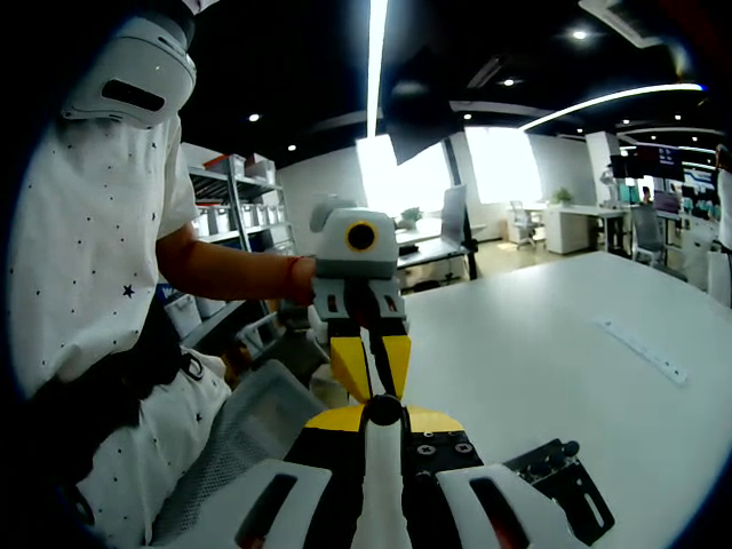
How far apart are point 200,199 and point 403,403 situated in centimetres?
261.5

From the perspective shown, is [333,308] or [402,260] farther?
[402,260]

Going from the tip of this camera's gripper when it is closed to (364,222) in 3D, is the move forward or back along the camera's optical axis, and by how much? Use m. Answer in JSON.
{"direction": "forward", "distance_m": 0.089}

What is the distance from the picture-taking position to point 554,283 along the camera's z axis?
0.651 metres

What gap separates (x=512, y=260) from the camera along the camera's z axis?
338.1 cm

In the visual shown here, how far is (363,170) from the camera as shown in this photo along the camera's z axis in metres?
4.104

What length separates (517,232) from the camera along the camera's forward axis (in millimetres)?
3896

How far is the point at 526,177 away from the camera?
399.0cm

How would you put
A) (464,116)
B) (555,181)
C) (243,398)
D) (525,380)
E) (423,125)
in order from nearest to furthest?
(243,398) < (525,380) < (423,125) < (464,116) < (555,181)

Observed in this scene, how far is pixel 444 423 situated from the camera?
86 mm

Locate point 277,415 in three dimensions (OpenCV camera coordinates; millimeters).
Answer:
(-138, 169, 280)

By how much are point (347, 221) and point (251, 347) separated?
1756 mm

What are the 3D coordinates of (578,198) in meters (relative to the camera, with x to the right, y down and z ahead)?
(4.581, -2.139, 3.846)

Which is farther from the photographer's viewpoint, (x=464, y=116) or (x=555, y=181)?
(x=555, y=181)

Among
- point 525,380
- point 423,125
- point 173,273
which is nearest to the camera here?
point 173,273

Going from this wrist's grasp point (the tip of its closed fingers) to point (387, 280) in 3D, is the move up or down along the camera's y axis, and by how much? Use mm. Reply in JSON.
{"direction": "up", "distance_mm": 73}

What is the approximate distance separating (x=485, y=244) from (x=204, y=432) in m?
5.170

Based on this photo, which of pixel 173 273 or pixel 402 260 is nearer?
pixel 173 273

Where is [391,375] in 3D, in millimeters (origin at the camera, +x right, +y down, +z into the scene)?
(10, 60, 165)

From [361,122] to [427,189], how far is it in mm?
1766

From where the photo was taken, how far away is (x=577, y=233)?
2.864 meters

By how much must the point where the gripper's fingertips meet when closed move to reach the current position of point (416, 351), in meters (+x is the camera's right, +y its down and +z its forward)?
(0.080, 0.069, 0.387)

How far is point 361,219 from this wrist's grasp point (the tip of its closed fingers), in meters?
0.156

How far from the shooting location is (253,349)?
164.3 cm

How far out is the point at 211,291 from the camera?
30.7cm

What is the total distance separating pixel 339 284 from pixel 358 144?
15.172ft

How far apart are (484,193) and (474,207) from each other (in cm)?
37.1
